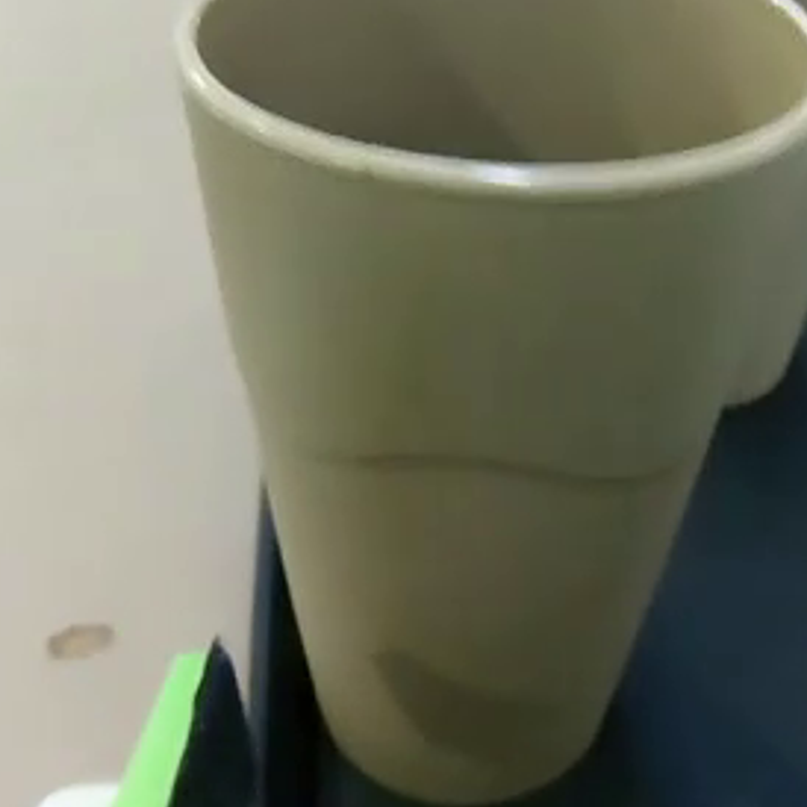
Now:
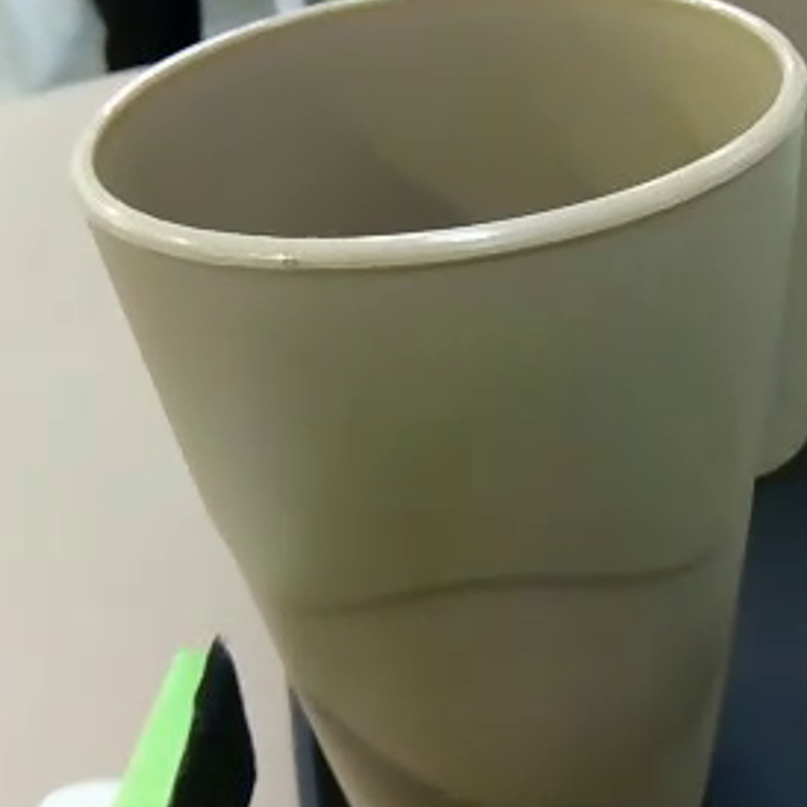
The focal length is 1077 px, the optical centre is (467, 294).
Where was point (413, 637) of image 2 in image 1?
[403, 499]
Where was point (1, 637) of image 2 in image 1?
out of view
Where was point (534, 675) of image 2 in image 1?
[498, 551]
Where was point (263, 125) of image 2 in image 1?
[344, 19]
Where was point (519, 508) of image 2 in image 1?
[517, 407]
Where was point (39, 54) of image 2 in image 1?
out of view
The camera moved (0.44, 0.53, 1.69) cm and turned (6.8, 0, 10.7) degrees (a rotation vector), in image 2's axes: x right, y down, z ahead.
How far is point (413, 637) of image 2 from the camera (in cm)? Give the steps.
Same point in image 1: (403, 499)
Lens distortion: too large to triangulate
Depth: about 11.7 cm
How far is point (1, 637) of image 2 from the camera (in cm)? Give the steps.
Same point in image 1: out of view, so can't triangulate
Depth: about 26.6 cm
